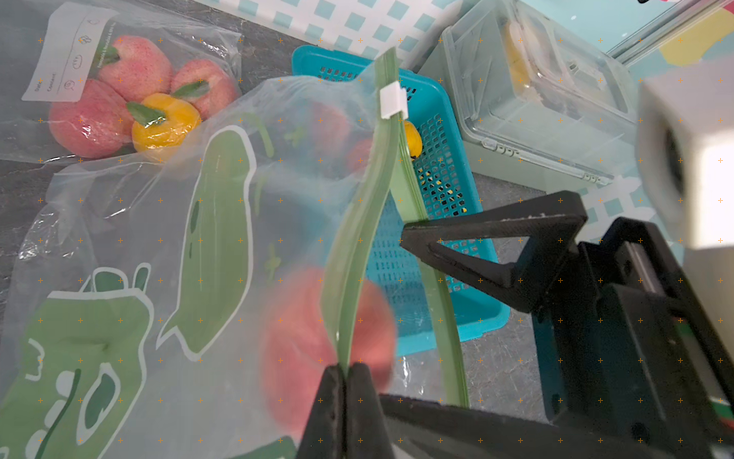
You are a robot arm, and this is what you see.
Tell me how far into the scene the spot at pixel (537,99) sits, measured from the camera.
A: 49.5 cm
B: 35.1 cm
A: 49.5 cm

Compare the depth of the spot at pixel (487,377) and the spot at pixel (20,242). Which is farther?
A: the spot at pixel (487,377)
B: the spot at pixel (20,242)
A: the spot at pixel (487,377)

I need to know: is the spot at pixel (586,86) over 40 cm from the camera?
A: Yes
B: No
A: Yes

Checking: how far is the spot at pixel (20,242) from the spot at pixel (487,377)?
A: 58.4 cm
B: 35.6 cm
A: 58.4 cm

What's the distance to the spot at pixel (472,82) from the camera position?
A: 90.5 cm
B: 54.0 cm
B: 54.0 cm

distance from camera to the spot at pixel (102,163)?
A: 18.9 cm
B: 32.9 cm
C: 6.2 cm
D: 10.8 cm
B: 32.9 cm

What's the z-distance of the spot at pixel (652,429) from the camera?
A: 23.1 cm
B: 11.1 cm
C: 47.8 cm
B: 11.1 cm

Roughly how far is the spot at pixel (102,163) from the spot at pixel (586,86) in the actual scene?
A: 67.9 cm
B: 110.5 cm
A: 67.9 cm

